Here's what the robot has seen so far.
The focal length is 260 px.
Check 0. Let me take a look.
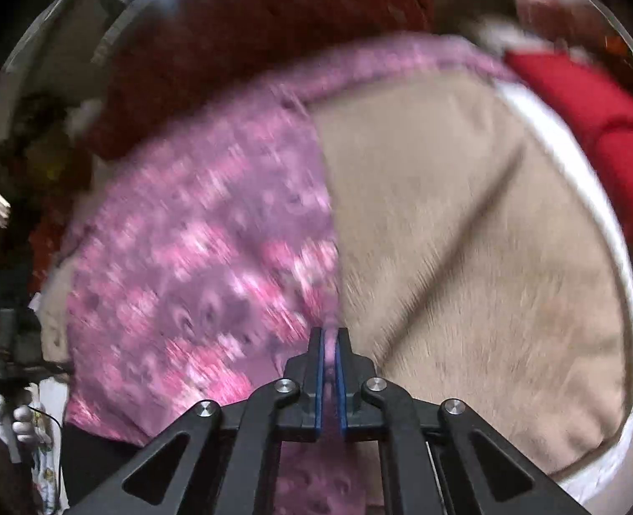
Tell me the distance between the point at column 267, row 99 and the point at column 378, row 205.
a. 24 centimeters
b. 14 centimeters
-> a. 24 centimeters
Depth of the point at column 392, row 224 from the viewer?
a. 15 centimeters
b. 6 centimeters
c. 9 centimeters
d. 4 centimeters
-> a. 15 centimeters
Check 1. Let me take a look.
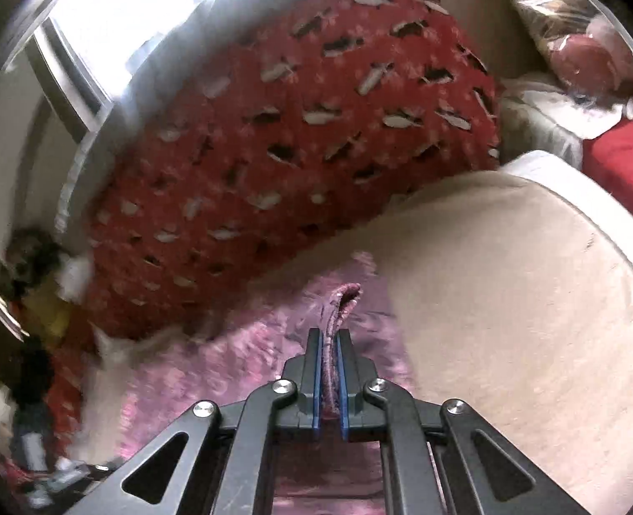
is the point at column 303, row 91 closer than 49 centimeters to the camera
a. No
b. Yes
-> b. Yes
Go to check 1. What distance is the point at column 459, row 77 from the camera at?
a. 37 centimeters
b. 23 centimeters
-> b. 23 centimeters
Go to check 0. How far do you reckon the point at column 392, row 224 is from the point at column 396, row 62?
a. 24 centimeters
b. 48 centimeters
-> a. 24 centimeters
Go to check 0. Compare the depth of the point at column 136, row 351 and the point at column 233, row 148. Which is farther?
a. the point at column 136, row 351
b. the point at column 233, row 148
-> b. the point at column 233, row 148
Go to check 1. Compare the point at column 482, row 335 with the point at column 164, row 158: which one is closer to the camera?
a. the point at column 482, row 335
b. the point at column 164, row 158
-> a. the point at column 482, row 335
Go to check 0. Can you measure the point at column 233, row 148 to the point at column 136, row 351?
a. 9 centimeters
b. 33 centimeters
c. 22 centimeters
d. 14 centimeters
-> c. 22 centimeters
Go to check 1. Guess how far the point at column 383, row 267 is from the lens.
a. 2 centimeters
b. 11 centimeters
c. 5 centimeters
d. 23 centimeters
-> d. 23 centimeters
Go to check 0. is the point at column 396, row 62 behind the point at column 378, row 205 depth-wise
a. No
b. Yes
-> b. Yes
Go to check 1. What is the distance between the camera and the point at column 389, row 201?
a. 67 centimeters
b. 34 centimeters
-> b. 34 centimeters
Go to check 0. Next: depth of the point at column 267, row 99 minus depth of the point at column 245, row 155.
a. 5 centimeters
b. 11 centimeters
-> a. 5 centimeters
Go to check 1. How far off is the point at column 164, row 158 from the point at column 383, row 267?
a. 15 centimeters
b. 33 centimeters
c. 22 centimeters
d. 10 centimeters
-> b. 33 centimeters
